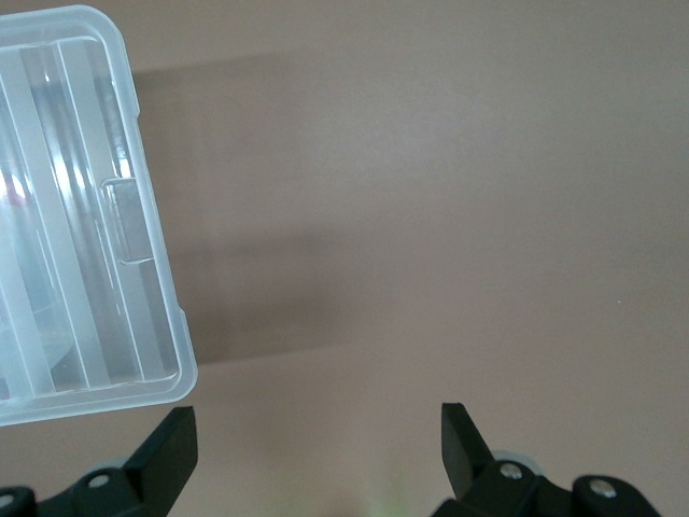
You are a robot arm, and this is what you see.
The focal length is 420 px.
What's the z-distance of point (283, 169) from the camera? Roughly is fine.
58 cm
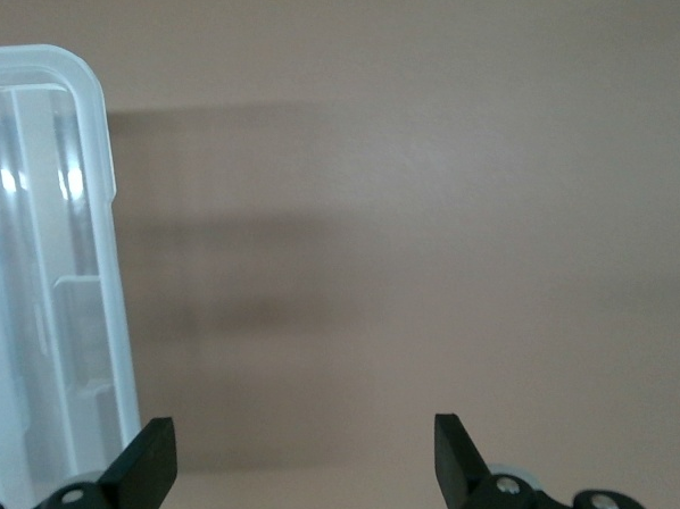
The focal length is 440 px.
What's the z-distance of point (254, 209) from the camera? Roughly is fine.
48 cm
